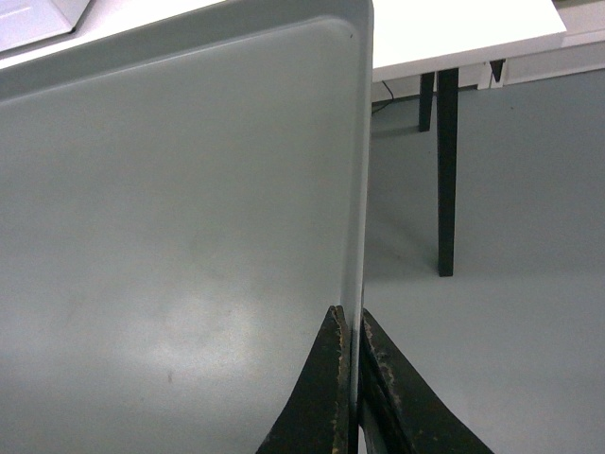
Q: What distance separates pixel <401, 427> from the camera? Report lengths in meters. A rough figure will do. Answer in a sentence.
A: Pixel <401, 427> is at a depth of 0.06m.
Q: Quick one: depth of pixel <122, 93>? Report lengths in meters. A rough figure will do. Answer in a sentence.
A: Seen from the camera, pixel <122, 93> lies at a depth of 0.20m.
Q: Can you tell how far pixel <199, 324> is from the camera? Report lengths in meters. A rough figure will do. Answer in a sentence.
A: The depth of pixel <199, 324> is 0.12m.
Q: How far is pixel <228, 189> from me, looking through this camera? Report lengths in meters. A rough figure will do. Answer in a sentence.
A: The camera is separated from pixel <228, 189> by 0.14m.
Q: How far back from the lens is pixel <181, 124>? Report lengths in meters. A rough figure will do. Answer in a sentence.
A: In camera coordinates, pixel <181, 124> has a depth of 0.17m.
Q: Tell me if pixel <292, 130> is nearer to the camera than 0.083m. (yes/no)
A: no
